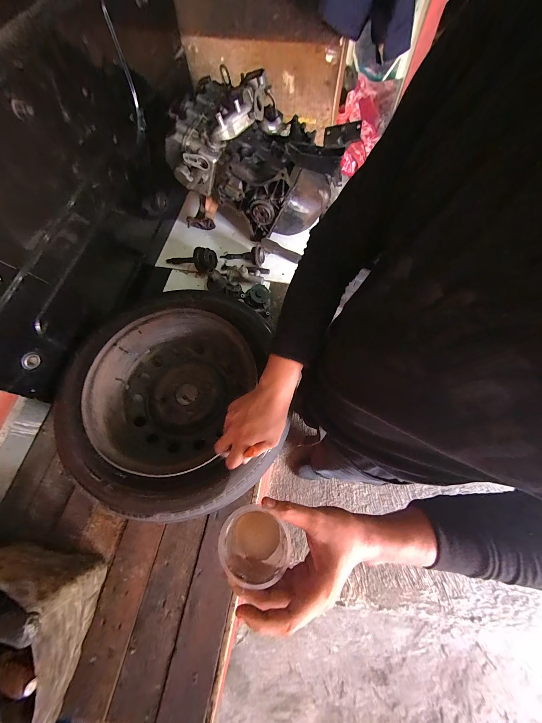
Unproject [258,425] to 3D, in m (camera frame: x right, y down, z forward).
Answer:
(-0.018, 0.094, 0.366)

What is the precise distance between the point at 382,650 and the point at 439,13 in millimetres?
3101

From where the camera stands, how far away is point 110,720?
0.482 meters

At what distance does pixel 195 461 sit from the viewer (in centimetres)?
49.8

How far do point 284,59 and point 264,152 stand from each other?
298 mm

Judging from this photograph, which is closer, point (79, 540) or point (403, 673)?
point (79, 540)

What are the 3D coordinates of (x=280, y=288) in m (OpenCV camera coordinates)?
(0.032, -0.253, 0.867)

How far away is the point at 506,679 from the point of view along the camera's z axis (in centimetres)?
106.8

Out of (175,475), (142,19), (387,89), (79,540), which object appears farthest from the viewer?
(387,89)

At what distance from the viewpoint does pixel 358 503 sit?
3.863 ft

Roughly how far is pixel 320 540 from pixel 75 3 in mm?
995

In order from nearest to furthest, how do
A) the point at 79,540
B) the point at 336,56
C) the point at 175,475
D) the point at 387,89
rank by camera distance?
the point at 175,475, the point at 79,540, the point at 336,56, the point at 387,89

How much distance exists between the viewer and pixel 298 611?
214 mm

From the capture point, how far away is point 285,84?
2.724 feet

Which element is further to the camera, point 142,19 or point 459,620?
point 459,620

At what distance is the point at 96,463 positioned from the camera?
0.520 m

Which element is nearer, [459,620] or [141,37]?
[141,37]

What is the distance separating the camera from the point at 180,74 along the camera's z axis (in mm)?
839

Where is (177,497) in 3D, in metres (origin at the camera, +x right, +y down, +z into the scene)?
(-0.180, 0.261, 0.478)

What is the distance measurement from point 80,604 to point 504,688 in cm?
171.4

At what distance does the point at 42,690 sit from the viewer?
0.373m

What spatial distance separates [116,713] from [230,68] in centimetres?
172.2

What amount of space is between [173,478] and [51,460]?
44.2 centimetres
